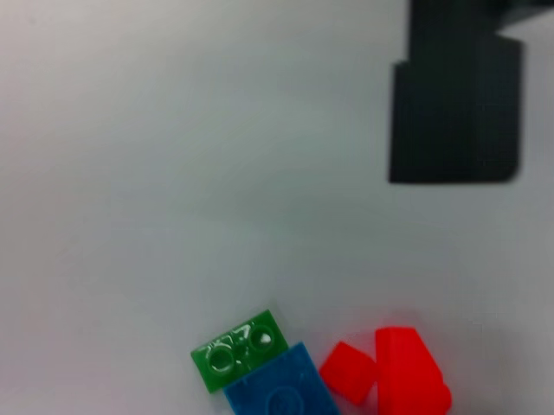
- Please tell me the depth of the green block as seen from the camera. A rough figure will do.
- It's about 7 in away.
